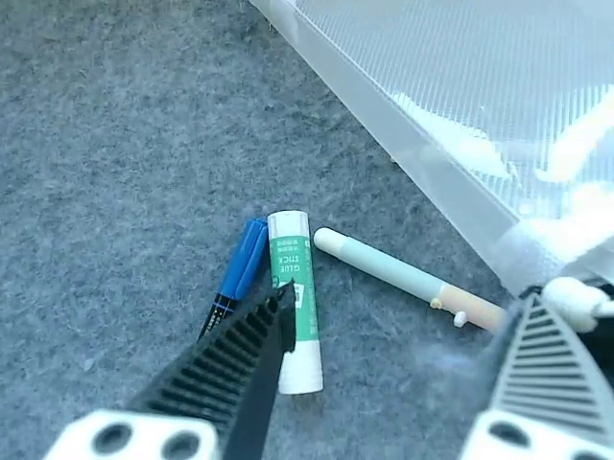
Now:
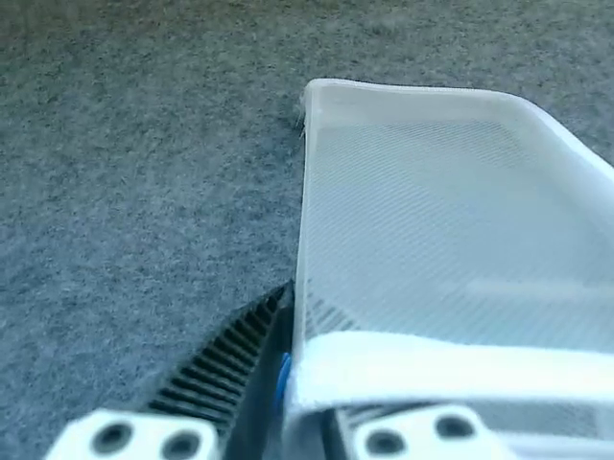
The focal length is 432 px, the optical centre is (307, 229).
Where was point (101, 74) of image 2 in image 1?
out of view
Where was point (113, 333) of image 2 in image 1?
[100, 221]
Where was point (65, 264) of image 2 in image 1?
[40, 165]
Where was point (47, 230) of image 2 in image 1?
[14, 134]
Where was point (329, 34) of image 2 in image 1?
out of view
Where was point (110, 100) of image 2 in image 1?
out of view
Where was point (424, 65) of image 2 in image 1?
out of view
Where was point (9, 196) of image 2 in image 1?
out of view
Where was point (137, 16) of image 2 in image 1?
out of view
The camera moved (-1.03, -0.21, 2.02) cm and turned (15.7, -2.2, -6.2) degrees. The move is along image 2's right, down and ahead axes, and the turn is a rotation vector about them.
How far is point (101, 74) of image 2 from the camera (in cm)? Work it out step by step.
In image 1: out of view, so can't triangulate
Depth ≈ 30.1 cm
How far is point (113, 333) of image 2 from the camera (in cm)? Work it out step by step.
In image 1: (100, 221)
Lens distortion: small
Without the rotation = (100, 221) rotated by (-15.7, 2.2, 6.2) degrees = (111, 319)
Disparity in y = 319 − 333 = -14 px
Pixels from centre = 319 − 229 = 90 px
Depth = (focal length × move down − pixels from centre × move ahead) ÷ disparity = (432 × (-0.21) − 90 × 2.02) ÷ (-14) = (-90.72 − 181.8) ÷ (-14) = -272.52 ÷ (-14) = 19.5 cm
